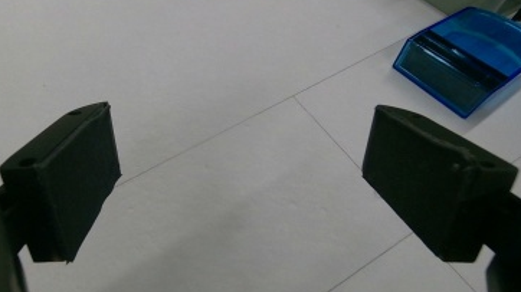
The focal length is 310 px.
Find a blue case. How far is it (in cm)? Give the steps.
Pixel: (462, 58)
Edge pixels: (429, 27), (505, 83)
Apparent size = sqrt((505 - 429)**2 + (83 - 27)**2) = 94 px
Physical size ~ 4.9 cm
Distance from the camera = focal length * physical size / apparent size = 310 * 4.9 / 94 = 16.2 cm
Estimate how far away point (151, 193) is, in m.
0.158
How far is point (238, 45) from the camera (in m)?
0.210
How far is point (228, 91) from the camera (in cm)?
18.9
